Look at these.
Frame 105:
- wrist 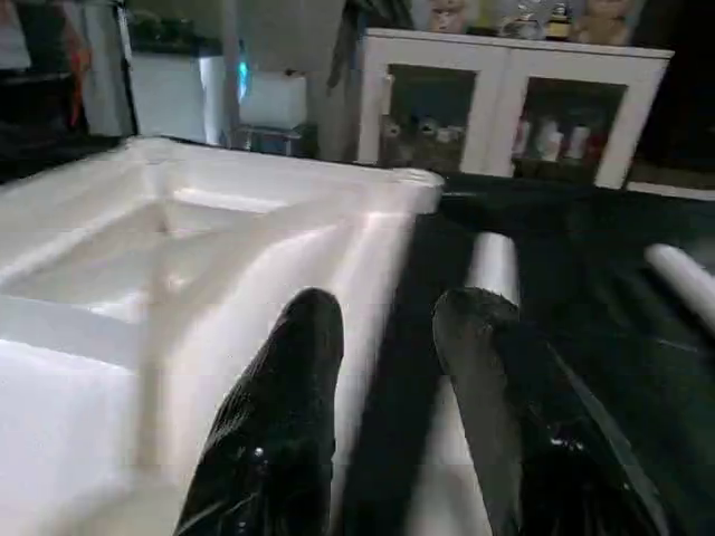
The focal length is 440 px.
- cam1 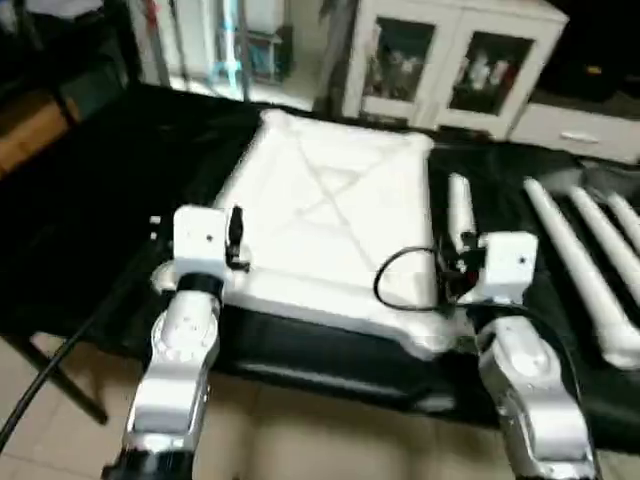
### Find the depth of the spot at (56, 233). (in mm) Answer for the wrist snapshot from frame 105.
about 307 millimetres

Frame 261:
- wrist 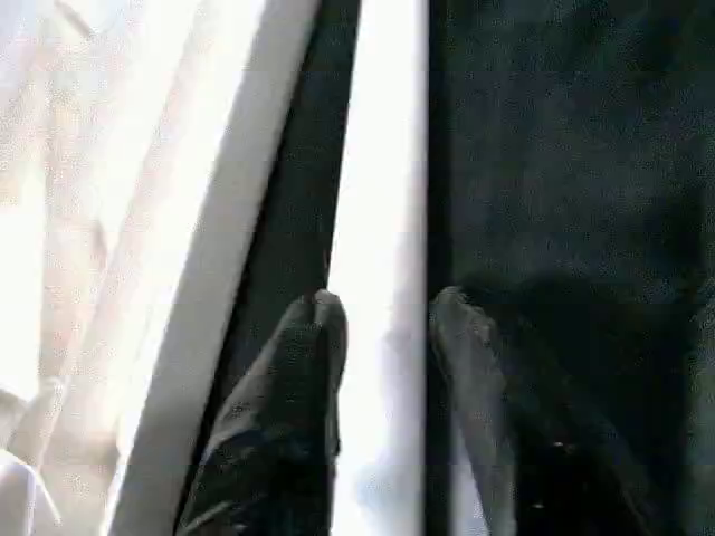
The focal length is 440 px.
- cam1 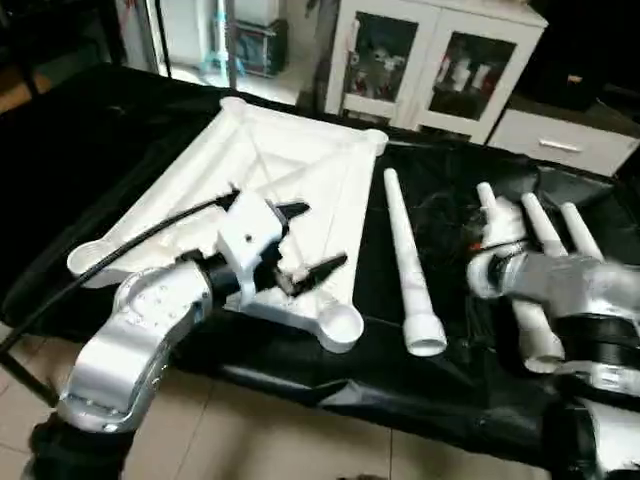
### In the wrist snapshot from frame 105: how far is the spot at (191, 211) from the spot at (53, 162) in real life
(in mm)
about 230 millimetres

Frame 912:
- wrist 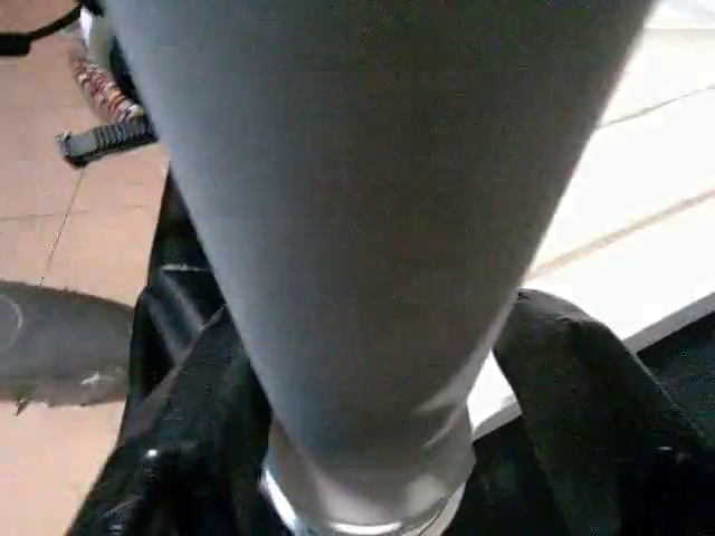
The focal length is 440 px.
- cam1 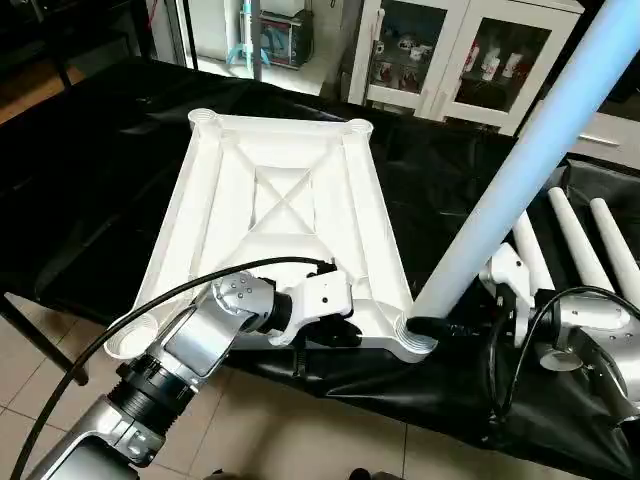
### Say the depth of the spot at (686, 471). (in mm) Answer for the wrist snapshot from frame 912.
about 54 millimetres

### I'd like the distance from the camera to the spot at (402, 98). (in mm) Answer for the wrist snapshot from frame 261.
about 166 millimetres

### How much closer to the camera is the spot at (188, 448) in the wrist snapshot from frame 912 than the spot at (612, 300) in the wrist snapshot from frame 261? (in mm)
62 millimetres

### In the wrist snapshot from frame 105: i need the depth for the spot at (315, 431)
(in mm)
about 65 millimetres

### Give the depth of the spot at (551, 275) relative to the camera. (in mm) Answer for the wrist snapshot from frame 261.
about 124 millimetres

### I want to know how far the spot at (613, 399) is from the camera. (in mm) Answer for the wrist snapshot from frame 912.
about 65 millimetres

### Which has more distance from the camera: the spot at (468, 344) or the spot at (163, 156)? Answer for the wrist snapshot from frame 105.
the spot at (163, 156)

